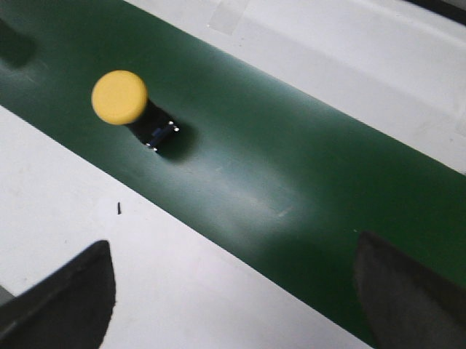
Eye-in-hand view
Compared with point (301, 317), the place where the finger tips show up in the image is higher.
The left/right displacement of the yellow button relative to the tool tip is 7 cm to the left.
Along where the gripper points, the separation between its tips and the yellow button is 11 cm.
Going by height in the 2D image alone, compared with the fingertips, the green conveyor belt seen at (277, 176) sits higher.
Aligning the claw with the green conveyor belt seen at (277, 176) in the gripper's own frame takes 3 cm to the right and 4 cm down.
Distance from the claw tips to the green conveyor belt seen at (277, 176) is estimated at 18 cm.
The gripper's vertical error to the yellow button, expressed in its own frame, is 4 cm up.
